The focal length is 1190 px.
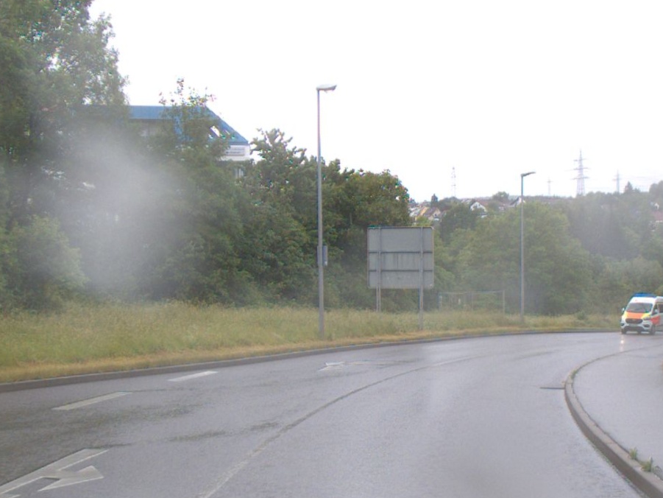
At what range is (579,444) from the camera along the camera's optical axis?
1416 cm

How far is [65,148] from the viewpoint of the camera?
49795 mm

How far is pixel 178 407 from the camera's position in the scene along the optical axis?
1746 cm

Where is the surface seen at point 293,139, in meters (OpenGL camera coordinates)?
(-2.34, 6.35, -72.95)

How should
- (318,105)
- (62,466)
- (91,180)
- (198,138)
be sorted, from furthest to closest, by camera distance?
1. (198,138)
2. (91,180)
3. (318,105)
4. (62,466)

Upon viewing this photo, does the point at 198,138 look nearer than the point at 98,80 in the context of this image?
No

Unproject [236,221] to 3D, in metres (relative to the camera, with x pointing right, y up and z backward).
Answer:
(-4.97, 1.38, -62.52)

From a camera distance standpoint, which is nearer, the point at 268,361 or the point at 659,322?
the point at 268,361

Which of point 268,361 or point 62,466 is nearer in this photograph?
point 62,466

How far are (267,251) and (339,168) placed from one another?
12305 millimetres

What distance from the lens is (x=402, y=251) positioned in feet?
169

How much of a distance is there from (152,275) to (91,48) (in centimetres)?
1300

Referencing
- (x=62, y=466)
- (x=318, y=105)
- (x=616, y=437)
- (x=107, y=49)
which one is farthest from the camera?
(x=107, y=49)

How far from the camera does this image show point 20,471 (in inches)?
424

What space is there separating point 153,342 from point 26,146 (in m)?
25.1

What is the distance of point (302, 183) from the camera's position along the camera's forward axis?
72.2 meters

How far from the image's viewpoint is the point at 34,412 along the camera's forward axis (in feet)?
51.4

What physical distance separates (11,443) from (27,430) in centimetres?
170

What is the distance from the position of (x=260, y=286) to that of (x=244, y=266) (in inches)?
109

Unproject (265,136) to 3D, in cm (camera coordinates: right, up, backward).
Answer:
(-411, 662, -7409)

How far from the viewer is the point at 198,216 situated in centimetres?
6312

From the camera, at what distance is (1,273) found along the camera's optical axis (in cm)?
3497

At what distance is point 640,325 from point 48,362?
56.5 meters
